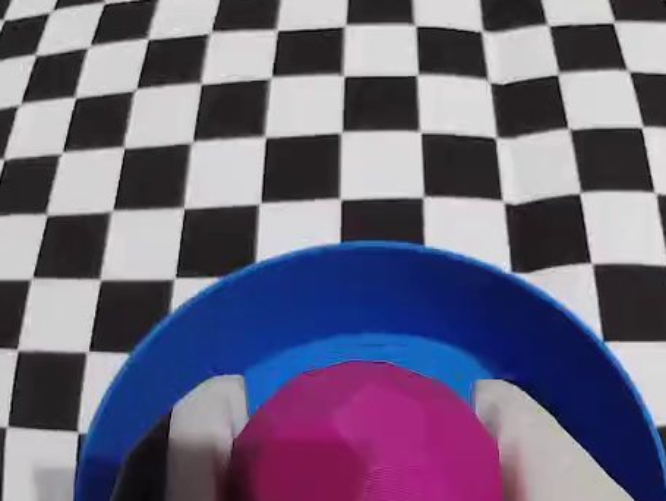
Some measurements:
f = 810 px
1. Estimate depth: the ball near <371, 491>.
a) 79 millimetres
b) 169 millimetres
a)
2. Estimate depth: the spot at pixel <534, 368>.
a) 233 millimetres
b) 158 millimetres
b)
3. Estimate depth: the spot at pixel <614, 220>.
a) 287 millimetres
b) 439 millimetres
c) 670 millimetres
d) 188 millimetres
d)
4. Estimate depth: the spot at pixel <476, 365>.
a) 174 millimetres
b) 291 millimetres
a)
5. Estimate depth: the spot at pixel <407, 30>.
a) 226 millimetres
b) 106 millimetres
a)
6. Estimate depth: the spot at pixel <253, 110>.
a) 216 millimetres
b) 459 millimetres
a)
